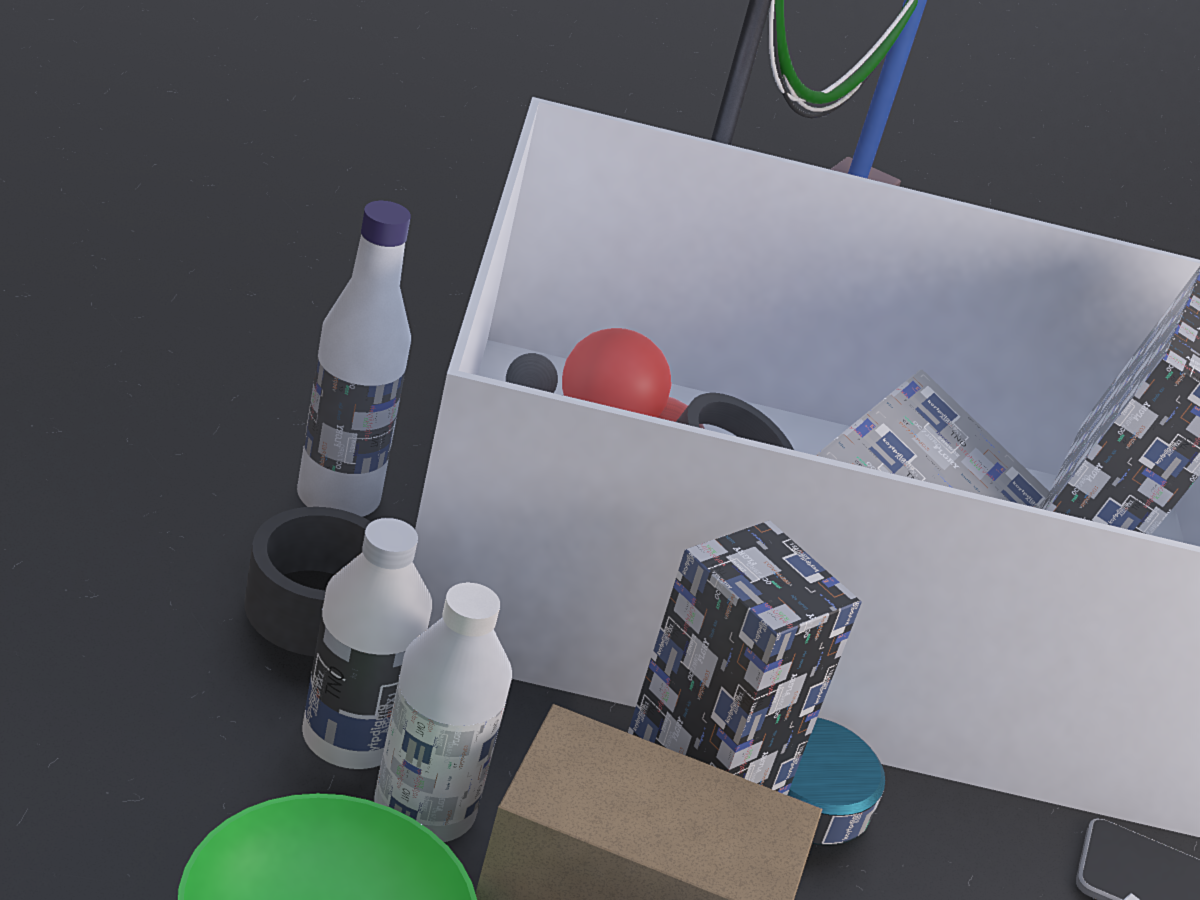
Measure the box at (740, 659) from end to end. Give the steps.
Real size ≈ 14.0 cm
Edge pixels: (701, 761), (788, 537)
Size in the image = √((788 − 701)² + (761 − 537)²) = 240 px
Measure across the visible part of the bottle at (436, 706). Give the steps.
Real size ≈ 6.1 cm
Edge pixels: (395, 696), (499, 722)
Size in the image = √((499 − 395)² + (722 − 696)²) = 107 px
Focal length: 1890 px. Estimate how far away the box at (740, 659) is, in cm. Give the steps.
Distance = focal length × real size / size in the image = 1890 × 14.0 / 240 = 110.2 cm
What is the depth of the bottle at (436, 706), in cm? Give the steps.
Distance = focal length × real size / size in the image = 1890 × 6.1 / 107 = 107.7 cm
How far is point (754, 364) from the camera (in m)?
1.544
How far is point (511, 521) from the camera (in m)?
1.163
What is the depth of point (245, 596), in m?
1.235
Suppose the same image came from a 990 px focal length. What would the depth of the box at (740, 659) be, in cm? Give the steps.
Distance = focal length × real size / size in the image = 990 × 14.0 / 240 = 57.8 cm
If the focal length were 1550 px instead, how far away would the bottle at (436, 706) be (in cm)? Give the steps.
Distance = focal length × real size / size in the image = 1550 × 6.1 / 107 = 88.4 cm
